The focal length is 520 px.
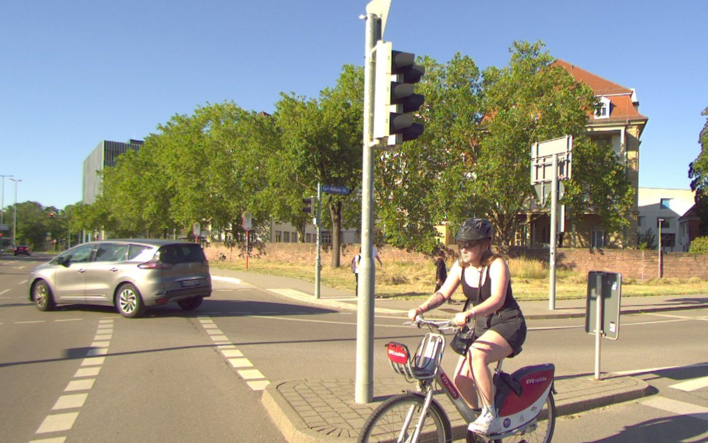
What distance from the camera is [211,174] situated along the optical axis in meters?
54.1

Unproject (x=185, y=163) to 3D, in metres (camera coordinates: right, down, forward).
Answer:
(-18.17, -5.91, 58.62)

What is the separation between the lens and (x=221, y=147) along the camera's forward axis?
66317 mm

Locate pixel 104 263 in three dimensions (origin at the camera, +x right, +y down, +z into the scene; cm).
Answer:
(-540, 89, 1180)

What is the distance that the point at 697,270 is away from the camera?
39.2m

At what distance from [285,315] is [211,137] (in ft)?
168

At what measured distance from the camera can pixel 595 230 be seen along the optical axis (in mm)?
53539

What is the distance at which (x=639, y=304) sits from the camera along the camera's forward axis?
1675 cm

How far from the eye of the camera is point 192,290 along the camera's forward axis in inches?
459

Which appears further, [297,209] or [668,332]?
[297,209]

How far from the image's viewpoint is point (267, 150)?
55.0 meters

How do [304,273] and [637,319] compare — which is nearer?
[637,319]

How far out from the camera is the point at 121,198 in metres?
64.3

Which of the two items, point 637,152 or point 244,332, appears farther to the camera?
point 637,152

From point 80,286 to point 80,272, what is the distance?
328mm

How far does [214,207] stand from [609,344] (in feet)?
173

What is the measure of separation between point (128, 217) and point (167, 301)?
64.6m

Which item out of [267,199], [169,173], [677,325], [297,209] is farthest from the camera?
[169,173]

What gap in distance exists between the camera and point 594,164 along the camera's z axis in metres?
43.3

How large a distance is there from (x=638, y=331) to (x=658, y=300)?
893cm

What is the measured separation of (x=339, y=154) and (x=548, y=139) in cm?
1648

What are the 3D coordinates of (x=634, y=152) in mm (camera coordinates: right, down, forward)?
(28576, -6775, 51975)

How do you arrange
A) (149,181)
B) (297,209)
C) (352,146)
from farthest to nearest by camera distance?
(149,181) > (297,209) > (352,146)
